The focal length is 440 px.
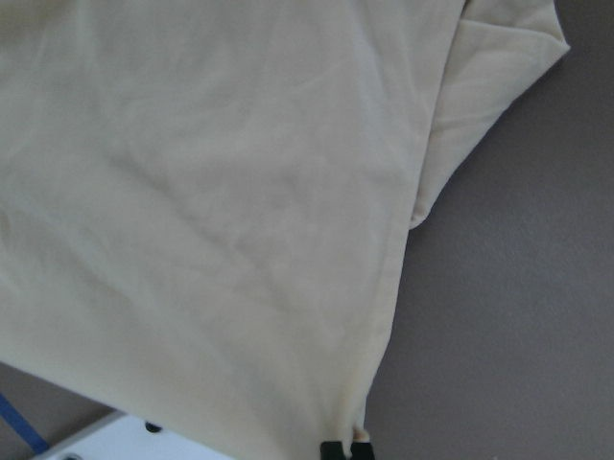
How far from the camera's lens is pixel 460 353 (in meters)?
0.246

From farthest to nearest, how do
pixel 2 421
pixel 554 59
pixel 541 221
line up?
pixel 2 421
pixel 541 221
pixel 554 59

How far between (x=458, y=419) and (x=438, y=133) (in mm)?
163

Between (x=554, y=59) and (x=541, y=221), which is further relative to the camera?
(x=541, y=221)

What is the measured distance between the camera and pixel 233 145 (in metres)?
0.220

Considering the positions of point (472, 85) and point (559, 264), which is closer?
point (472, 85)

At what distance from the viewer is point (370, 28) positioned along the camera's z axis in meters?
0.209

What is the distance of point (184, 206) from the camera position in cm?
22.5

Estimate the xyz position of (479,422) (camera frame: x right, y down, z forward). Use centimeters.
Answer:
(9.9, 11.2, 25.6)

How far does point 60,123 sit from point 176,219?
0.076 metres

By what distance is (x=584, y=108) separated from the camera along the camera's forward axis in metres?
0.214

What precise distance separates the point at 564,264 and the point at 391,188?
101 mm

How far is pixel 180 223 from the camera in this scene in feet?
0.738

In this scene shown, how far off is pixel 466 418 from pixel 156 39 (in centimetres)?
26.3

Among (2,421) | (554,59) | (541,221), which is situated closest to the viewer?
(554,59)

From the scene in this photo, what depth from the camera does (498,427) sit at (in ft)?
0.843

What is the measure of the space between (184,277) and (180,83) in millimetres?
95

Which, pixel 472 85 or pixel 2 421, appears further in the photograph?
pixel 2 421

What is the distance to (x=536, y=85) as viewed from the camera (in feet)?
0.698

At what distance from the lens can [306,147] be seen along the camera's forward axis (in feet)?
0.725

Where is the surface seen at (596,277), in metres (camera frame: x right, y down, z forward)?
(0.152, 0.026, 0.234)

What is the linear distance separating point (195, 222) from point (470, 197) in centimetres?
14.0

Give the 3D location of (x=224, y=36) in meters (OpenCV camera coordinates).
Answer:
(-0.040, -0.092, 0.213)
